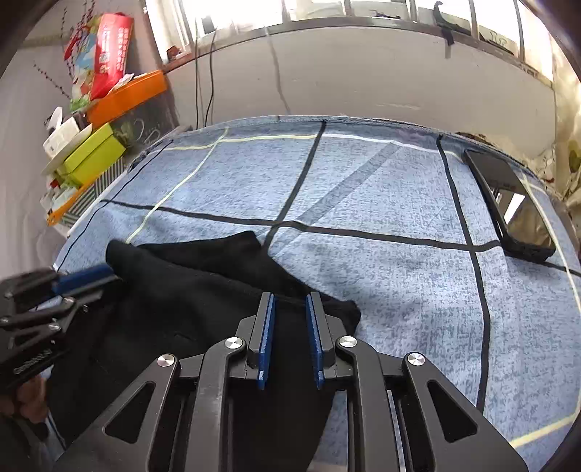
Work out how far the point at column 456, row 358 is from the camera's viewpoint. 88 millimetres
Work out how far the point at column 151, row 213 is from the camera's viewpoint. 231 millimetres
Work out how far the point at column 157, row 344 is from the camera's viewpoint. 106 millimetres
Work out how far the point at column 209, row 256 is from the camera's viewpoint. 152 millimetres
